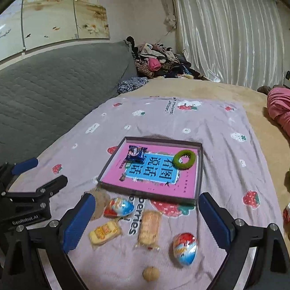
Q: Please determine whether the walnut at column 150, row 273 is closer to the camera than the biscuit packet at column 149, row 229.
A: yes
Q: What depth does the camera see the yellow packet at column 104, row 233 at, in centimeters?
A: The depth is 26.1 cm.
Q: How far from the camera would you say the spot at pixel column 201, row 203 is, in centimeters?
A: Around 10.4 cm.
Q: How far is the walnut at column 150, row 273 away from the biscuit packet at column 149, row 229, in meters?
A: It's about 0.101 m.
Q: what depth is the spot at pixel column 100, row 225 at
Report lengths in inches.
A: 11.8 in.
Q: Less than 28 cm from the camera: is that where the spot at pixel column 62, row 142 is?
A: no
